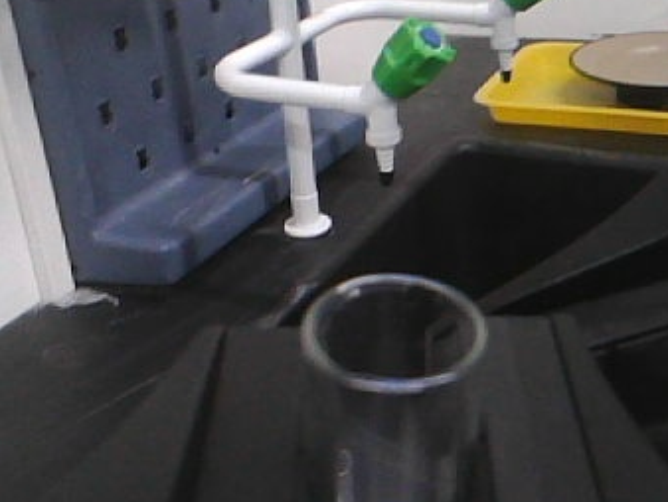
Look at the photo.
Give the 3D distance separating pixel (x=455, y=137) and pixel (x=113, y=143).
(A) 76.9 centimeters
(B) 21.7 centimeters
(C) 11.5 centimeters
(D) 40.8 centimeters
D
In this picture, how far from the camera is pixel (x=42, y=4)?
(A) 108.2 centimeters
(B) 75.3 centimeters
B
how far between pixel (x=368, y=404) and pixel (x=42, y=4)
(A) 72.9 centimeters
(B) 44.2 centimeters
A
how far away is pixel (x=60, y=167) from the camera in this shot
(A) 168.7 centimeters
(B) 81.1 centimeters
B
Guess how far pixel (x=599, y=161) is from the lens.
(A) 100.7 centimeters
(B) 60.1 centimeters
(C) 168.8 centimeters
A
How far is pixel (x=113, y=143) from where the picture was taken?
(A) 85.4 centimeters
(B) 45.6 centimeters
A
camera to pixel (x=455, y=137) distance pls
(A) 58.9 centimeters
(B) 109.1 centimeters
B
